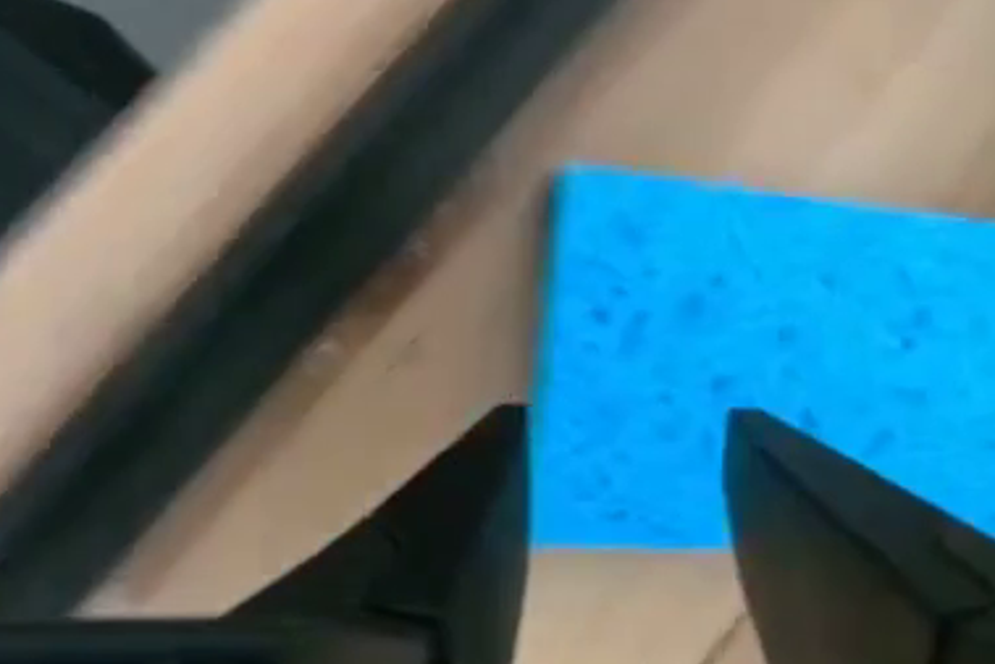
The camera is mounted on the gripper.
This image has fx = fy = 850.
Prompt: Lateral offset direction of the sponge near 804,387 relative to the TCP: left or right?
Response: right

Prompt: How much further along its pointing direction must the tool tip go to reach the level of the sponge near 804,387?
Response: 3.1 cm

